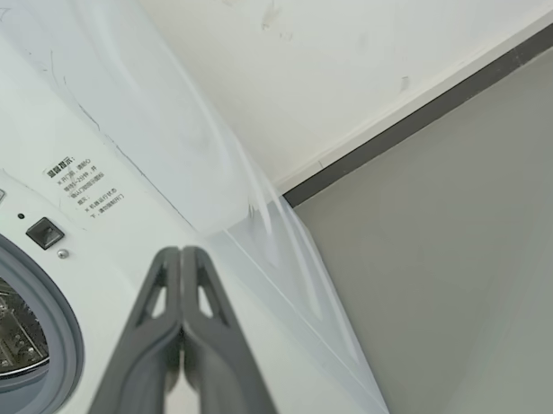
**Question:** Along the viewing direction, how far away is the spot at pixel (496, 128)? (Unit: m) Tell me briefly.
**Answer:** Close to 0.890 metres.

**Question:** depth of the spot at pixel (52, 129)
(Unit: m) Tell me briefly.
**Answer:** 0.262 metres.

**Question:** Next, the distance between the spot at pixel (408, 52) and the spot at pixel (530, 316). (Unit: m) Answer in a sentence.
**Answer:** It comes to 0.533 metres.

